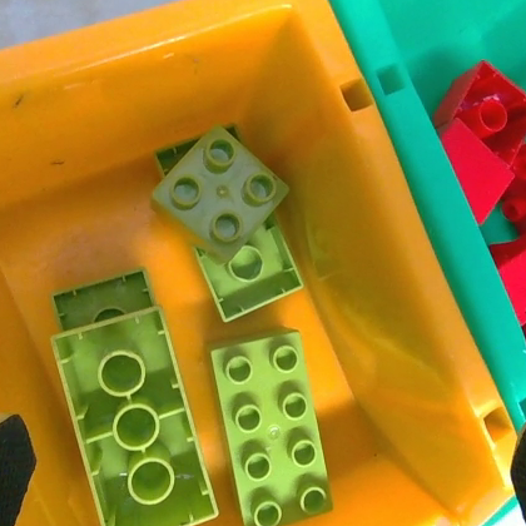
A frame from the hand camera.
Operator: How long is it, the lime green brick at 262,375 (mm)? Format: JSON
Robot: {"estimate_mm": 63}
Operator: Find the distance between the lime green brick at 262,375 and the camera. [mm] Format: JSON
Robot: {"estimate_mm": 166}
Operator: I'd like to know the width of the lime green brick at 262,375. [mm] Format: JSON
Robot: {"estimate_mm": 31}
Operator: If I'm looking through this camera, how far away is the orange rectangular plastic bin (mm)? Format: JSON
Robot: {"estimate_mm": 149}
